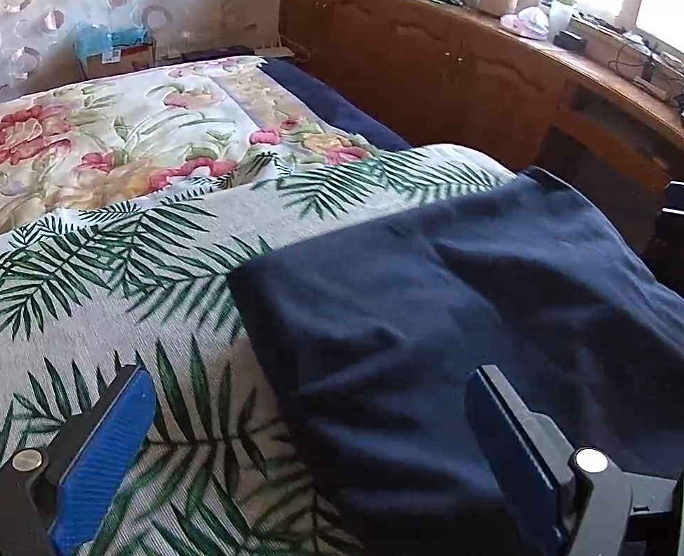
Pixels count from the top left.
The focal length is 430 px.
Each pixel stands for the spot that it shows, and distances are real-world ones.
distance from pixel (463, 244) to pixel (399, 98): 1.470 metres
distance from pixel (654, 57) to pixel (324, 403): 1.571 metres
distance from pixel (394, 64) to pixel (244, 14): 0.845 metres
